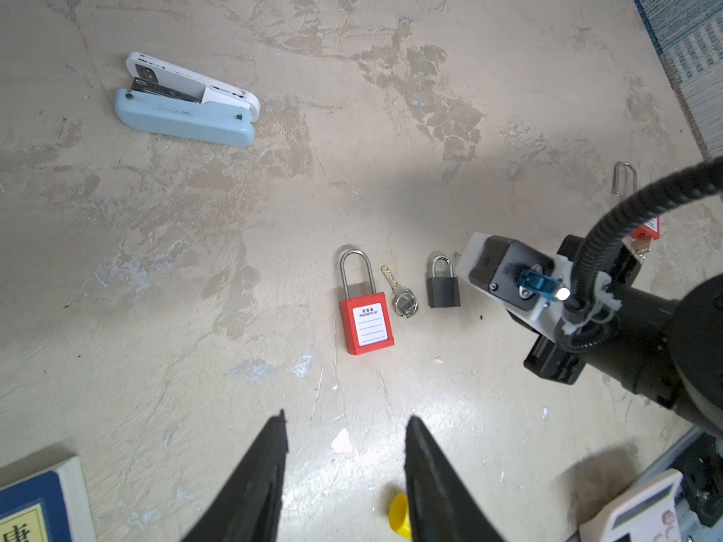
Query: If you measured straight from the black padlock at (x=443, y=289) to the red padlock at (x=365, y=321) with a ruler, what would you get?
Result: 3.7 inches
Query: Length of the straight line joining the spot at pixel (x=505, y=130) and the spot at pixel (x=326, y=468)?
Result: 16.1 inches
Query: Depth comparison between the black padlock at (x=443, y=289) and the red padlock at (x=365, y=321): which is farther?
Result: The black padlock
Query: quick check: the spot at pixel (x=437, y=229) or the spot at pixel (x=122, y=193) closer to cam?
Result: The spot at pixel (x=122, y=193)
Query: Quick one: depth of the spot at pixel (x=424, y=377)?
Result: 11.7 inches
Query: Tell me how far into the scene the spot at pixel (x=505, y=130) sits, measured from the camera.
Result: 15.5 inches
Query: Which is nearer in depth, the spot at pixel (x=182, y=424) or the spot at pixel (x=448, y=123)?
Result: The spot at pixel (x=182, y=424)
